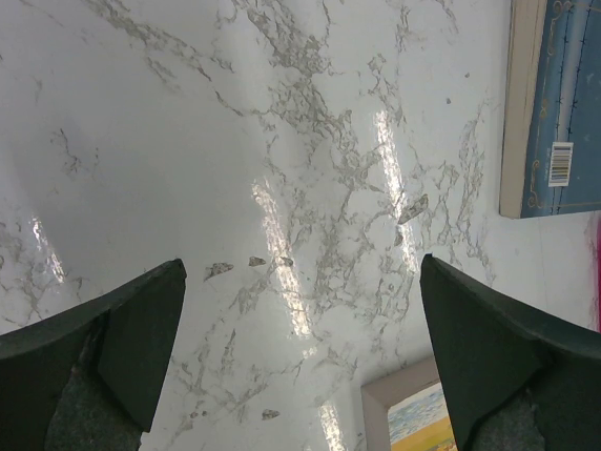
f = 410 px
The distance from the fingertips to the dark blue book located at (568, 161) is 9.5 inches.
